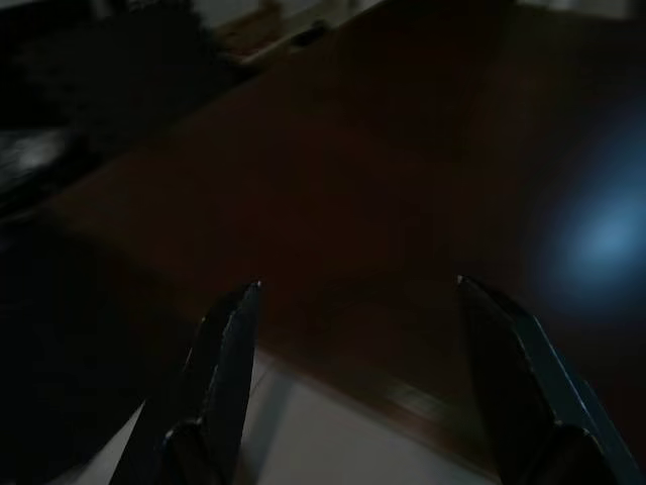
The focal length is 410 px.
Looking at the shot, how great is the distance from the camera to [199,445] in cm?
6.7

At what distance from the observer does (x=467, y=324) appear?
108mm

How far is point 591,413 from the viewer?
68 mm

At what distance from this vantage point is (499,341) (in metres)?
0.09

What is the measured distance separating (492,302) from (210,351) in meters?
0.06

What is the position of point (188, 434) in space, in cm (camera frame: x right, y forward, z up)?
(-2.3, 6.6, -3.1)

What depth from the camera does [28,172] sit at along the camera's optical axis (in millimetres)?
1001

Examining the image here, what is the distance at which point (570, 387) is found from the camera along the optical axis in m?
0.07

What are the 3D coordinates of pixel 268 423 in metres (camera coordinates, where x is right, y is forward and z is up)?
(-0.124, 0.838, -0.368)

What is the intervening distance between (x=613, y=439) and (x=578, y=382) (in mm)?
10

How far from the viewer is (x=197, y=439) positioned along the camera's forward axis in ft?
0.22

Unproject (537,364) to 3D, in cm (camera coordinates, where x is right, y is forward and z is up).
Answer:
(3.8, 7.6, -2.2)

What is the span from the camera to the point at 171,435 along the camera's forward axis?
0.06 meters

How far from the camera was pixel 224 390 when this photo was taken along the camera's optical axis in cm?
7.7
